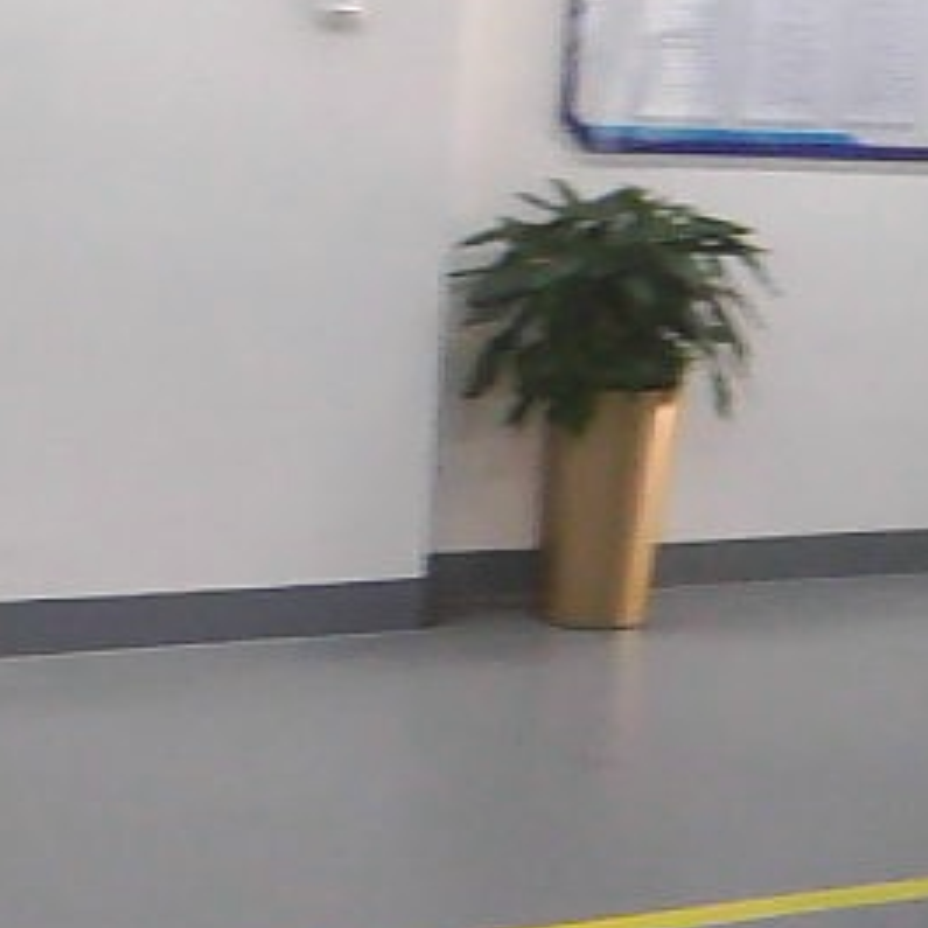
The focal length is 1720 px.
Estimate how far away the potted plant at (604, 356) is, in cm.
357.4
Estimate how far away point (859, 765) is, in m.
2.912
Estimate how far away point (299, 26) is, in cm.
324.0
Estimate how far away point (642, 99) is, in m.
3.772
